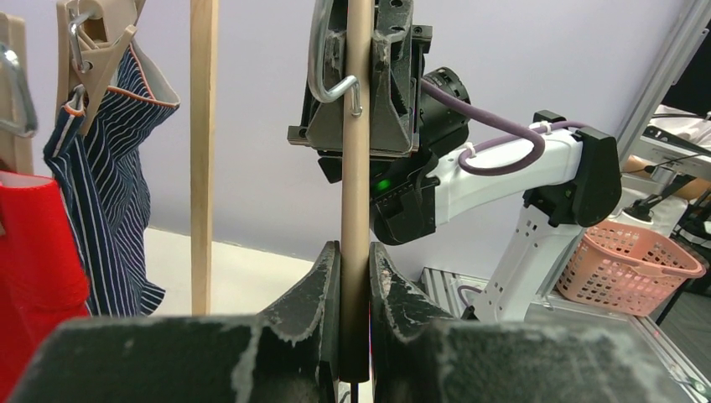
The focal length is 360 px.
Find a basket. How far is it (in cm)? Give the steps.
Pixel: (628, 268)
Endpoints: (573, 256), (683, 282)
Apparent size = √((683 - 573)² + (282 - 256)²) = 113 px
Real size ≈ 26.0 cm
Depth = focal length · real size / apparent size = 360 · 26.0 / 113 = 82.8 cm
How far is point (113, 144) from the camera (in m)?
0.24
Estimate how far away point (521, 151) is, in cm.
37.2
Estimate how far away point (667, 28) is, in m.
0.65
